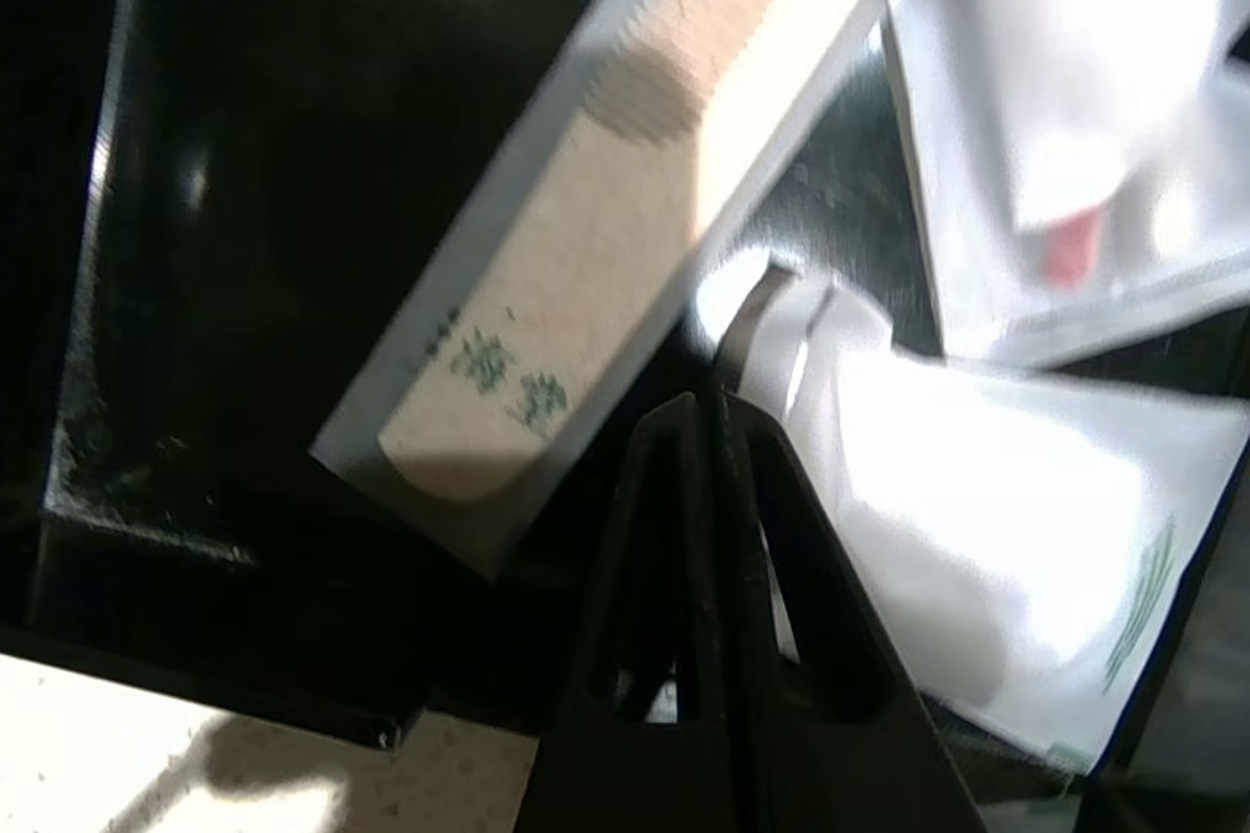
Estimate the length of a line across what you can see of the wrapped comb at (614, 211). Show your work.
Actual size ≈ 3.6 cm
Edge pixels: (509, 138), (695, 268)
Size in pixels = √((695 − 509)² + (268 − 138)²) = 227 px
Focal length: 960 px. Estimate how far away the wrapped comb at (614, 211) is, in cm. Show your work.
Distance from the camera = focal length × actual size ÷ size in pixels = 960 × 3.6 ÷ 227 = 15.2 cm
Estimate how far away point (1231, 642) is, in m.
0.148
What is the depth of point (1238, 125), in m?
0.138
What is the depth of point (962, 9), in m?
0.147
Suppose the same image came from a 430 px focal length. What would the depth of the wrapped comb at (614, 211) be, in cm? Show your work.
Distance from the camera = focal length × actual size ÷ size in pixels = 430 × 3.6 ÷ 227 = 6.8 cm
